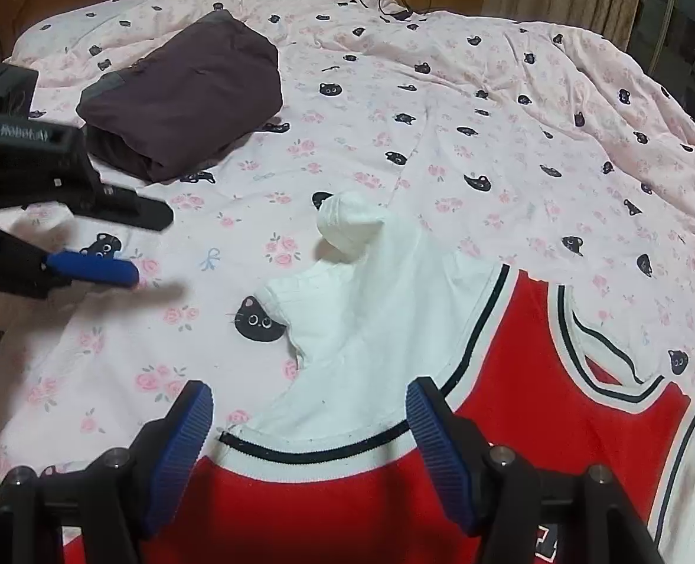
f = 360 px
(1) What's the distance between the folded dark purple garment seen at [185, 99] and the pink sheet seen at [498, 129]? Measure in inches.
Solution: Approx. 16.7 in
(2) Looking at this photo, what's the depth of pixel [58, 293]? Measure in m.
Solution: Approx. 0.184 m
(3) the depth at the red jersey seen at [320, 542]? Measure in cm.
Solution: Approx. 12.2 cm
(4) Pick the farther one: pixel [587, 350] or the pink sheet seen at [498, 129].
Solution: The pink sheet seen at [498, 129]
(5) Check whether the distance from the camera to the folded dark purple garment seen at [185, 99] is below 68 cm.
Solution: Yes
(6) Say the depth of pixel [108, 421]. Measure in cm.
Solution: Approx. 14.0 cm
